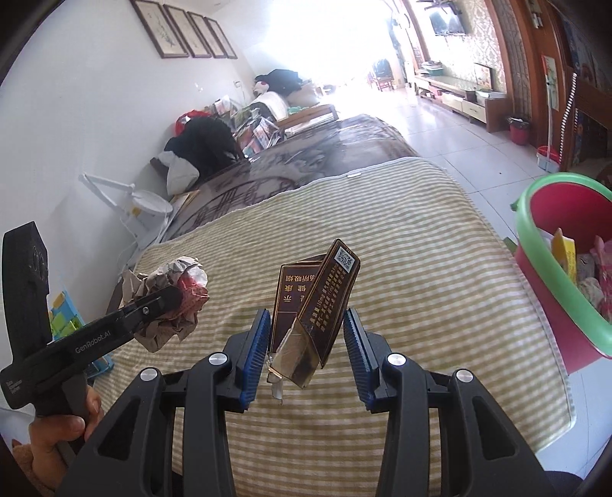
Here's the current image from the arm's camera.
Input: Estimate depth: the flattened dark brown cigarette box near (318, 306).
Output: approximately 4.3 in
Input: What is the depth value of the surface at (184, 369)?
Output: approximately 10.4 in
Input: Camera-to-surface at (323, 184) range?
Output: approximately 16.7 in
Input: Estimate depth: the surface at (228, 318).
Output: approximately 11.6 in
Input: Which is nearer in depth, the surface at (355, 104) or the surface at (251, 162)?
Output: the surface at (251, 162)
Input: What's the range from the camera to the surface at (274, 417)?
Output: approximately 7.3 in
Input: Could you estimate how far the surface at (237, 417) is from the camera?
Output: approximately 7.8 in
